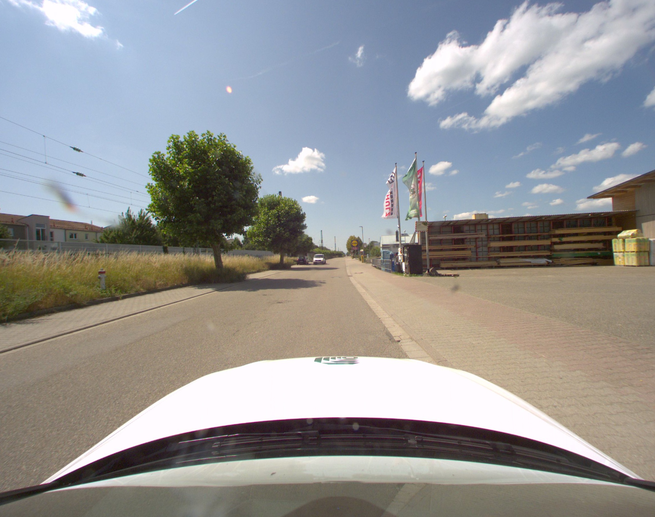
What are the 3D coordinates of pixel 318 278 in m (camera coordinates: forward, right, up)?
(19.23, -0.64, -1.41)

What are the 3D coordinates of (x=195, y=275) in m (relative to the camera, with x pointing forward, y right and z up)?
(16.24, -7.93, -0.98)

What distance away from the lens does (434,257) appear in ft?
112

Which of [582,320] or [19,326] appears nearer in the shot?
[582,320]

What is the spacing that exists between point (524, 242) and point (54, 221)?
250 feet

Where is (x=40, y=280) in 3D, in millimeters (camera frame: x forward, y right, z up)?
(8511, -8944, -665)

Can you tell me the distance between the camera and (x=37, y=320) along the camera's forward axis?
692 cm

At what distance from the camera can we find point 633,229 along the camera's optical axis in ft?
86.0

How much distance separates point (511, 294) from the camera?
8504 millimetres

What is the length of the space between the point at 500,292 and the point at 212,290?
11.8 metres

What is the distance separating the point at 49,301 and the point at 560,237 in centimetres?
4304

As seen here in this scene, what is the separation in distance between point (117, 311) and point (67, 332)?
232 cm

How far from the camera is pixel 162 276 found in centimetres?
1382

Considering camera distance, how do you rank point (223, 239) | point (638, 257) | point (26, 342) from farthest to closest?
point (638, 257), point (223, 239), point (26, 342)

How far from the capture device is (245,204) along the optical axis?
634 inches

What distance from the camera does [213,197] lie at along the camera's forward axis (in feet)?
52.2

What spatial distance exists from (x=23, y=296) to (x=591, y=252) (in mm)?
43971

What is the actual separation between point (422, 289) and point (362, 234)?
36.9 metres

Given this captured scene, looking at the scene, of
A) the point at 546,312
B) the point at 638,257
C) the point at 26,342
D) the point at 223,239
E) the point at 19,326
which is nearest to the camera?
the point at 26,342

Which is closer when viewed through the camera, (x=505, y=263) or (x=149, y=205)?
(x=149, y=205)

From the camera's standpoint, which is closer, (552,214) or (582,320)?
(582,320)

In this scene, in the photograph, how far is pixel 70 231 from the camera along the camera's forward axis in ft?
154

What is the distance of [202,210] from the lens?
578 inches
